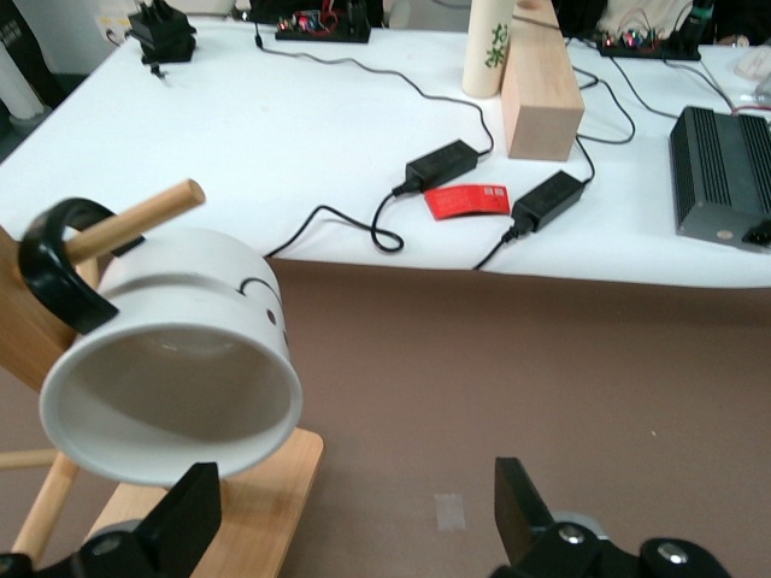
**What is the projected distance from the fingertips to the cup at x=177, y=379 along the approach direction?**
3.3 in

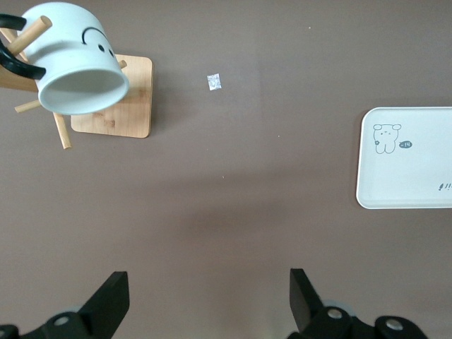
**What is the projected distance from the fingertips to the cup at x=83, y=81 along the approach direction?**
8.1 in

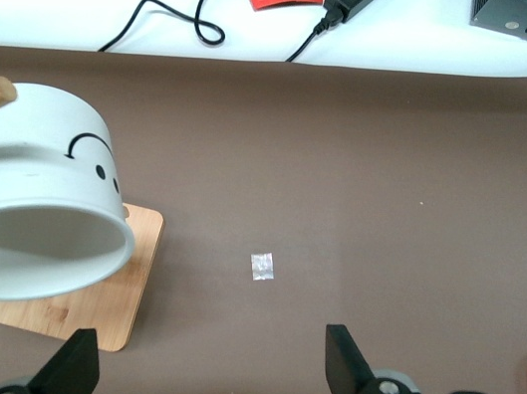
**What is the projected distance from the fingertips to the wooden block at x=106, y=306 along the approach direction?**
10.0 in

